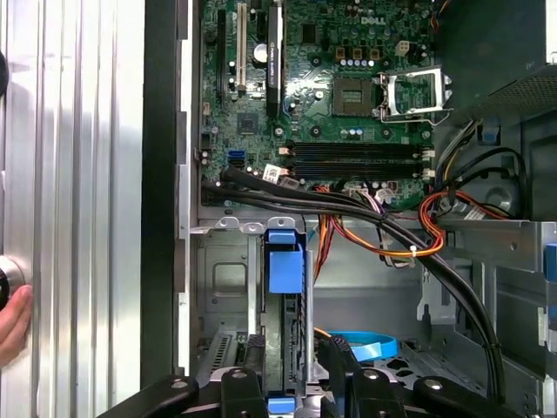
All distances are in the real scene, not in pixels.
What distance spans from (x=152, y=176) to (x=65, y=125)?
0.242 meters

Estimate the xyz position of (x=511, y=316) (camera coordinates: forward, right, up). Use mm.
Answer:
(249, 170, -76)

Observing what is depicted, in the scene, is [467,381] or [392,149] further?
[392,149]

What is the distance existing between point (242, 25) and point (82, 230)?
10.75 inches

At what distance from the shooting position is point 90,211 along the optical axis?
367mm

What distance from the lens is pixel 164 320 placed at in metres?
0.197

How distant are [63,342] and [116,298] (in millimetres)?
73

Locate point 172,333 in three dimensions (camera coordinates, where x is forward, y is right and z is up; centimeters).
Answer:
(19.7, -6.1, -7.0)

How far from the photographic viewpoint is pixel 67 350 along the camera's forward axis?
364mm

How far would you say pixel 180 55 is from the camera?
20.4 centimetres

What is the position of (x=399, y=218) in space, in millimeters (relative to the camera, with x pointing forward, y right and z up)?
(362, 128, -5)

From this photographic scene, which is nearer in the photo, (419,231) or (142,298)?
(142,298)

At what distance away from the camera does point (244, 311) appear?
14.48 inches

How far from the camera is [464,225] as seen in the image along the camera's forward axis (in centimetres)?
30.3

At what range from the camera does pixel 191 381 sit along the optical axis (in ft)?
0.337

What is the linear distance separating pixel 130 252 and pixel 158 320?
0.634 ft

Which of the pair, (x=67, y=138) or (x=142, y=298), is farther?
(x=67, y=138)

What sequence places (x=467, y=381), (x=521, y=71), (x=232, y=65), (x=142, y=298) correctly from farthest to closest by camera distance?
(x=232, y=65)
(x=467, y=381)
(x=521, y=71)
(x=142, y=298)

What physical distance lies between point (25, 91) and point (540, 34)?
46.9cm

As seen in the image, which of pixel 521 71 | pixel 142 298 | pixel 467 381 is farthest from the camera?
pixel 467 381

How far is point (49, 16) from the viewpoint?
0.369m

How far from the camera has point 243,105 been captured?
358 mm

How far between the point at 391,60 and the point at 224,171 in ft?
0.705
